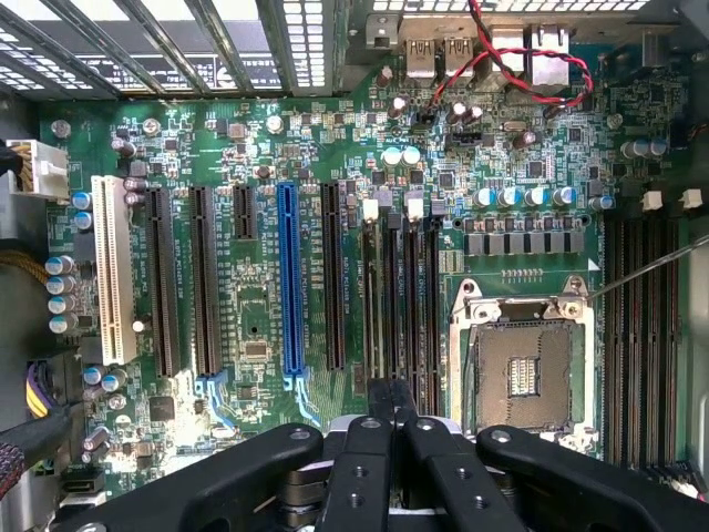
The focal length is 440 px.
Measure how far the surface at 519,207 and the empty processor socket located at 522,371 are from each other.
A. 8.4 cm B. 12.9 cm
A. 8.4 cm
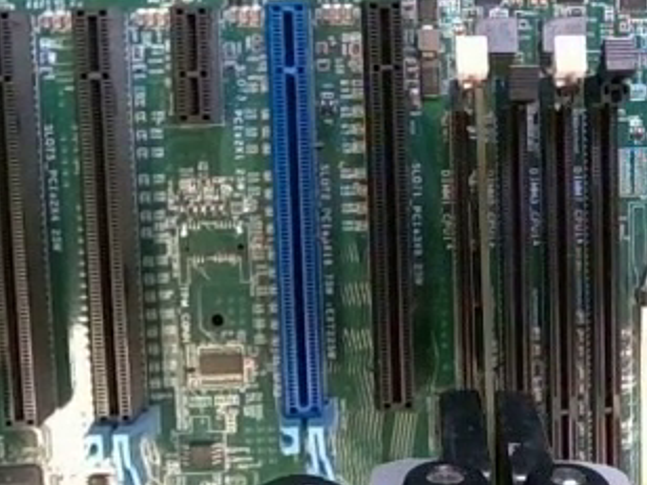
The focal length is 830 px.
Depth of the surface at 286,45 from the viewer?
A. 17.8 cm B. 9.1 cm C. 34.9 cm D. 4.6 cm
A. 17.8 cm
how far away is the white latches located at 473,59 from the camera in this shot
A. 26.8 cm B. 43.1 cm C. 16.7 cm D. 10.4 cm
C. 16.7 cm
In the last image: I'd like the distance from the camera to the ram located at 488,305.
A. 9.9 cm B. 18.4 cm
B. 18.4 cm
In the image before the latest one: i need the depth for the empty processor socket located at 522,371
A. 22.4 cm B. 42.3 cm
A. 22.4 cm
